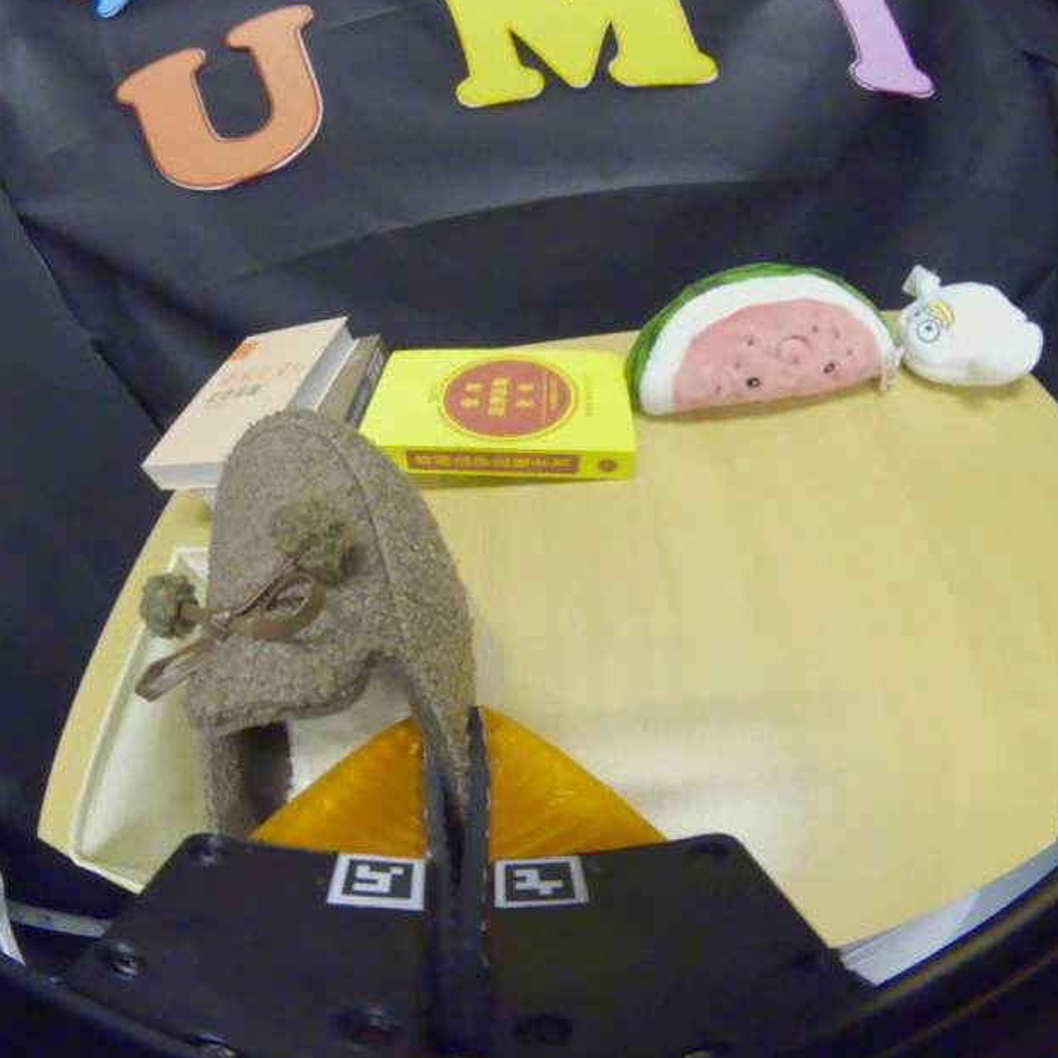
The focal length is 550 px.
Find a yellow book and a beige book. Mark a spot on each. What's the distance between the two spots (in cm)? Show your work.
Yellow book: at (506, 416), depth ≈ 52.0 cm
Beige book: at (245, 399), depth ≈ 56.1 cm
Gap in the image plane ≈ 28.3 cm
Depth gap = 56.1 − 52.0 = 4.1 cm
Distance = √(gap in the image plane² + depth gap²) = √(28.3² + 4.1²) = 28.6 cm
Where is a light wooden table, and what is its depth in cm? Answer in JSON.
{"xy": [840, 612], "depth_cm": 34.6}
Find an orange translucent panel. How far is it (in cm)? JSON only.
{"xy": [558, 809], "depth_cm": 8.7}
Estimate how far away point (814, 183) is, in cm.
59.5
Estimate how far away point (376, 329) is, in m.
0.829
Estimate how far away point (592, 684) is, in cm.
36.2
